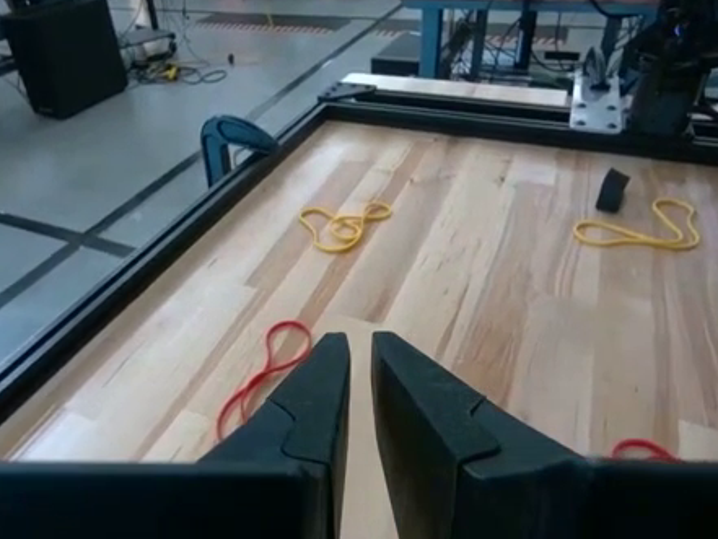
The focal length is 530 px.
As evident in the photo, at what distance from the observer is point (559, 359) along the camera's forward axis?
0.344 metres

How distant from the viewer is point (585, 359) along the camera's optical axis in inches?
13.48

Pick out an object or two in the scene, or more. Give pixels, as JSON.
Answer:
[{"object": "small black band", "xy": [611, 189]}, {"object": "red band", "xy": [262, 375]}]

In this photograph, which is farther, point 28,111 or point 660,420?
point 28,111

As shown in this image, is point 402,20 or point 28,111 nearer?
point 28,111

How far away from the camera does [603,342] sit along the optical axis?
0.354m

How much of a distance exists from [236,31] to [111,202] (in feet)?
9.564

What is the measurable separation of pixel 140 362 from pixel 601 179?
0.449 metres

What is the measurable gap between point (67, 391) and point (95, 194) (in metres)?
2.283

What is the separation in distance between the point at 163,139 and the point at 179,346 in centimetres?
271.8

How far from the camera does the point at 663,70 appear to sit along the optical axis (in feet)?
1.712

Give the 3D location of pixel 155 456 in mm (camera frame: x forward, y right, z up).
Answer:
(284, -113, -104)

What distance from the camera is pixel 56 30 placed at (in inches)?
111.81

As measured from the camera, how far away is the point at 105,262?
1886 mm

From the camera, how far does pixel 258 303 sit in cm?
38.6

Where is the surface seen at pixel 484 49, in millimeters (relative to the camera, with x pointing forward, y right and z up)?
(2783, 643, 1141)

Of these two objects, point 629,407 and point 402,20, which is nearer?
point 629,407

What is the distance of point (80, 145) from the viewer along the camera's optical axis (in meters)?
2.748
